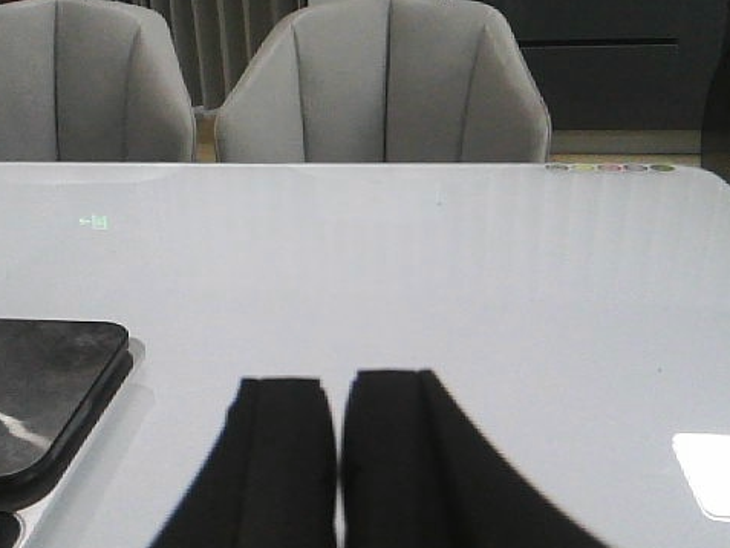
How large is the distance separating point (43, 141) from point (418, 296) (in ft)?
2.76

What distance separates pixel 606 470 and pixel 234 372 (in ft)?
0.74

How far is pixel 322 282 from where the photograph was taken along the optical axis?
60.2 cm

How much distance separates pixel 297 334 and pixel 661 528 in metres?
0.25

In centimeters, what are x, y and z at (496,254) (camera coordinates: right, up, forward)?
(11.1, 1.7, 64.6)

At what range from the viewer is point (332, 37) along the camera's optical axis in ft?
3.67

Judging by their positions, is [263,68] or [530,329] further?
[263,68]

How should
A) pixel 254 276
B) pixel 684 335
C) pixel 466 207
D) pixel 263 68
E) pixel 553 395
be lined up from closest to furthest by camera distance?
pixel 553 395, pixel 684 335, pixel 254 276, pixel 466 207, pixel 263 68

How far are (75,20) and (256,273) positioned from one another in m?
0.75

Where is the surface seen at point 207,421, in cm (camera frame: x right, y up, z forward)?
(-9.1, -8.5, 43.9)

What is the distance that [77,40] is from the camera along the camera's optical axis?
1138 millimetres

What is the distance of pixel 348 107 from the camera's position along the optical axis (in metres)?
1.13

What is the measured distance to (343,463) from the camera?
98 mm

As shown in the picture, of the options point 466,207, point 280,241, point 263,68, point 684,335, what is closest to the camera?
point 684,335

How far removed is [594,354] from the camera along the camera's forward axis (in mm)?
508

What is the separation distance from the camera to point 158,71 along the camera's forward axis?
3.548 feet

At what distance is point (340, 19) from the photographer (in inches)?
44.08

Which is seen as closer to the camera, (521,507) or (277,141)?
(521,507)

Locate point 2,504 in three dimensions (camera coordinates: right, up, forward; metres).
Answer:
(-0.166, -0.105, 0.345)

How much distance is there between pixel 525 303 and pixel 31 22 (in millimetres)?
954

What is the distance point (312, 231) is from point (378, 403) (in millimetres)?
589

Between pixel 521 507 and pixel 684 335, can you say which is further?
pixel 684 335

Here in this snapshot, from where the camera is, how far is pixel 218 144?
3.514 feet
